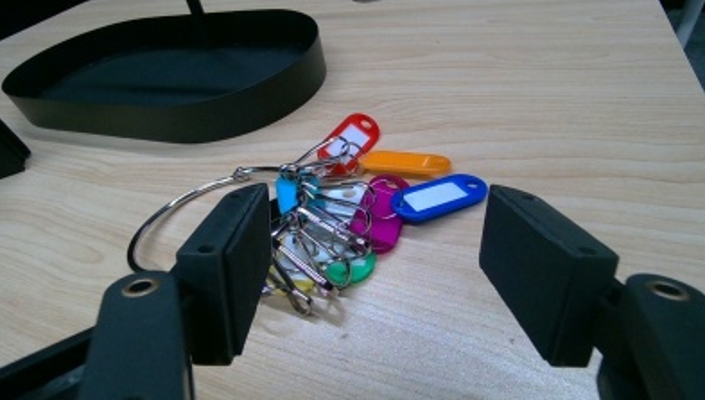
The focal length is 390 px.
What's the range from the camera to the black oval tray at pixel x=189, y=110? 23.7 centimeters
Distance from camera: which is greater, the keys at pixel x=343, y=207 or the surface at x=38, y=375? The keys at pixel x=343, y=207
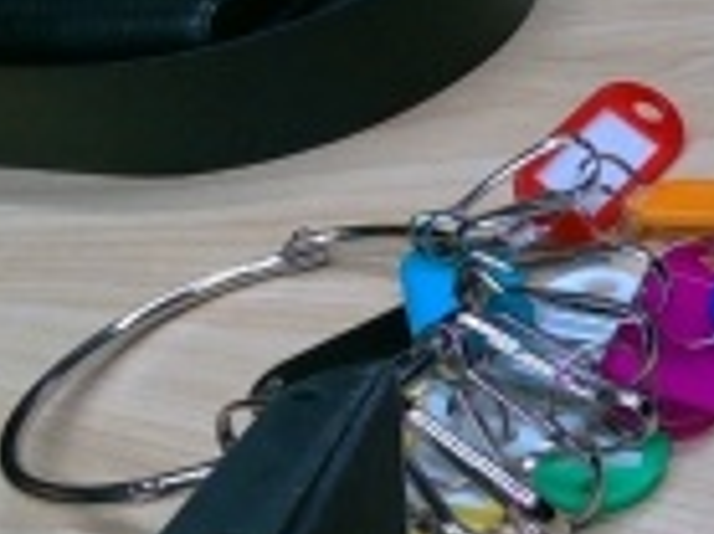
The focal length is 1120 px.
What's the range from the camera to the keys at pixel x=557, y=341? 17.9 centimeters
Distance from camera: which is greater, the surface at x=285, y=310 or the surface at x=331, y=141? The surface at x=331, y=141
